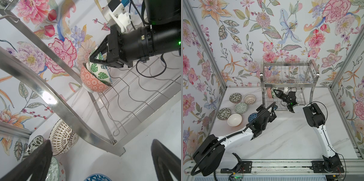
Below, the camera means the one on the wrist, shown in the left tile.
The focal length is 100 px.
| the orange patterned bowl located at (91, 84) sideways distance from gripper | Left by 2.7 centimetres |
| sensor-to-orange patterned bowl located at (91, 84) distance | 29.9 centimetres |
